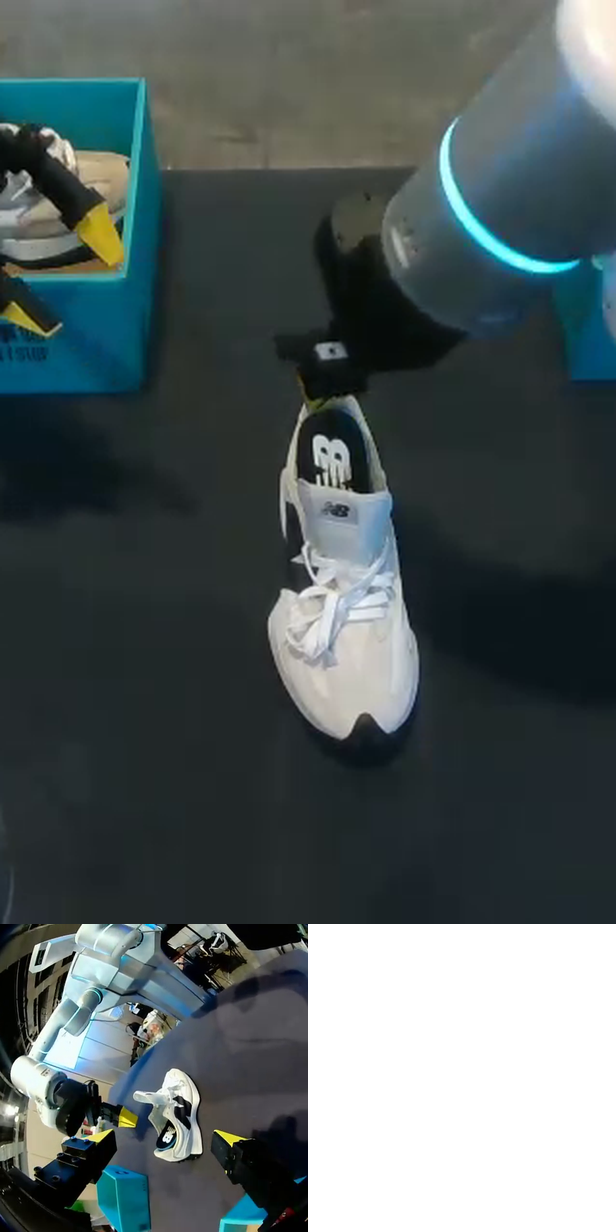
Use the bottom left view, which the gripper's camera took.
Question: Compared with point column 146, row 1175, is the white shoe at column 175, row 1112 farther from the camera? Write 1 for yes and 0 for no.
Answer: 0

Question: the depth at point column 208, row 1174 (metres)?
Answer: Approximately 0.267 m.

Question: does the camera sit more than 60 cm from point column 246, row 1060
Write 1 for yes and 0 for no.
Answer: 0

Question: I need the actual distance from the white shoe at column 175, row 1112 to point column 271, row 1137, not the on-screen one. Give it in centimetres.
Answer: I'd say 24.0 cm.

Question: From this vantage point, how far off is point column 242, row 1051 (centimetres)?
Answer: Point column 242, row 1051 sits about 30.0 cm away.

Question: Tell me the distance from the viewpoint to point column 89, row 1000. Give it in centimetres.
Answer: The depth is 55.0 cm.

